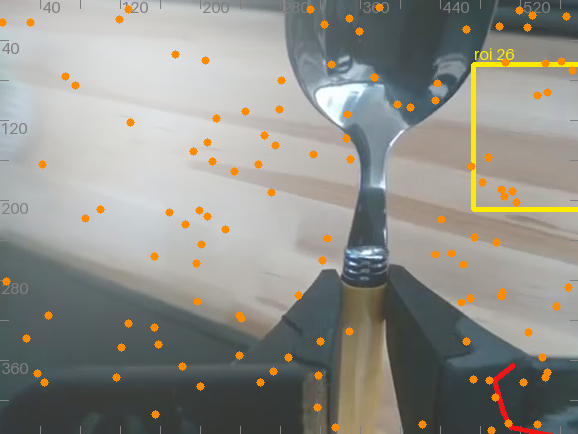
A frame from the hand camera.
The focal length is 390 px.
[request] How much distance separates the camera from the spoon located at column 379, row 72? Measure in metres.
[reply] Depth: 0.087 m.
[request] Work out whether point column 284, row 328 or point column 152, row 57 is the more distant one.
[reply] Point column 152, row 57 lies farther out.
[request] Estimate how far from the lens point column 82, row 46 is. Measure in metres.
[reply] Somewhere near 0.403 m.
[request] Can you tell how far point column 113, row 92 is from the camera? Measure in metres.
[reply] Its depth is about 0.385 m.
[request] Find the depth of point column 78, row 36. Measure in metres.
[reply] It's 0.406 m away.
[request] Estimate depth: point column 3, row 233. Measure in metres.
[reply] I'd say 0.434 m.
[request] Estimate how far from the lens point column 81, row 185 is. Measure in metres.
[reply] It's 0.396 m away.
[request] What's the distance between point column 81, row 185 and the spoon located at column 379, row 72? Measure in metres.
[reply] Roughly 0.379 m.
